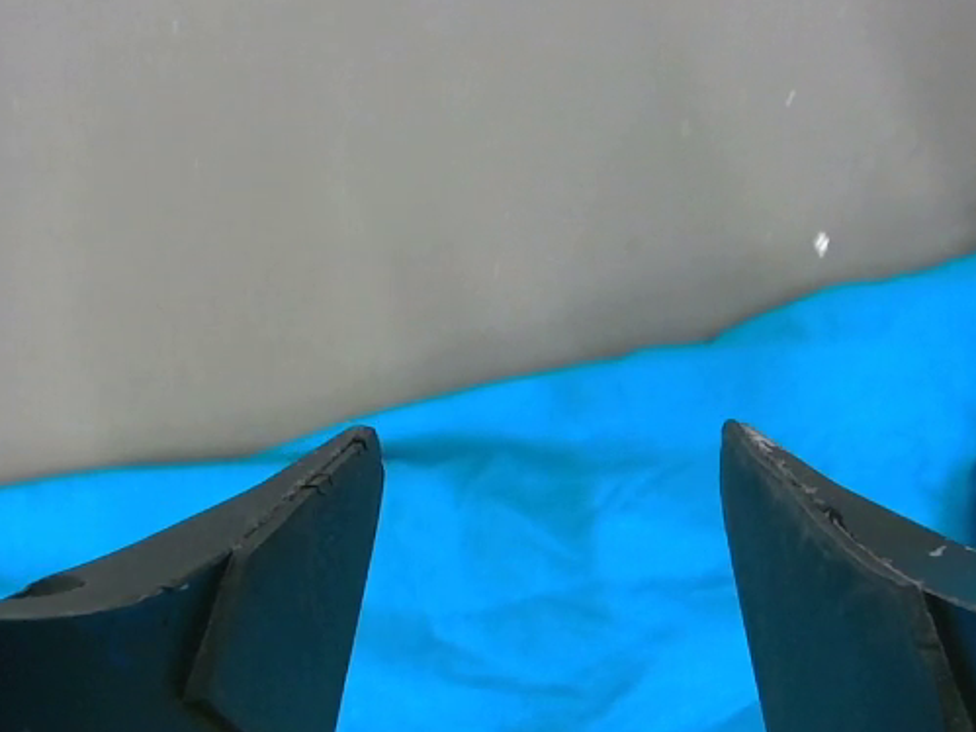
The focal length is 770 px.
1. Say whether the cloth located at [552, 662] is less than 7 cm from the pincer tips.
No.
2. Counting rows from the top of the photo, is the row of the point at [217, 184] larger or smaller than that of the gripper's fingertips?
Smaller.
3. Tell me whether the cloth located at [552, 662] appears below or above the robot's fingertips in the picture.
Below.
